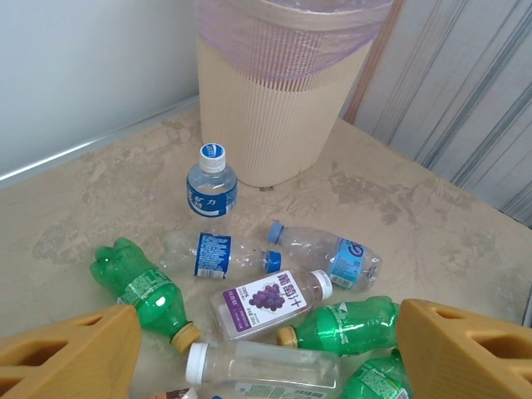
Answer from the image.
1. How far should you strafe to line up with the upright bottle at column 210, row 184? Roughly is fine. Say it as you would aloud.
Left by seven centimetres.
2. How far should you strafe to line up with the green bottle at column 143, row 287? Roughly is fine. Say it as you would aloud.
Left by fourteen centimetres.
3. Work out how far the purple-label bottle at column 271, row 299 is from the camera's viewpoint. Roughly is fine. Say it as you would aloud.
Forty centimetres.
